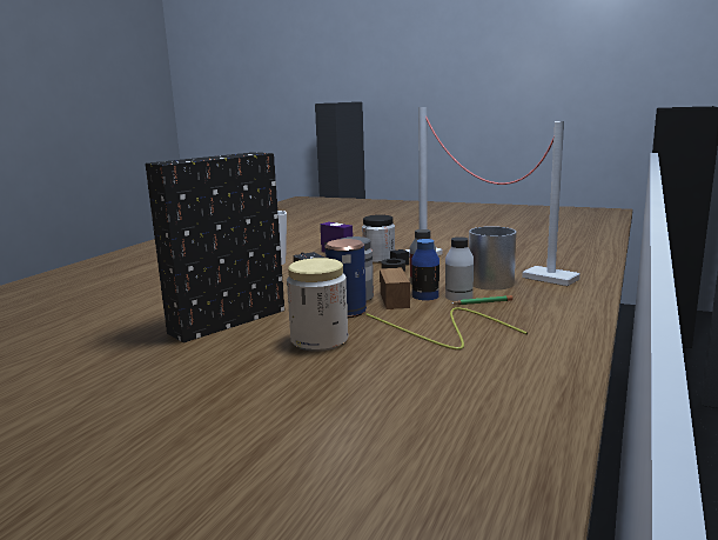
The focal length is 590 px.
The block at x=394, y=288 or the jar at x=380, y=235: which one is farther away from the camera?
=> the jar
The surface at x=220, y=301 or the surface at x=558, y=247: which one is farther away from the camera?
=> the surface at x=558, y=247
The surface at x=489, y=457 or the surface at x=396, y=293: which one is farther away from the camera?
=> the surface at x=396, y=293
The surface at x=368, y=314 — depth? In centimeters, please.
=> approximately 99.1 cm
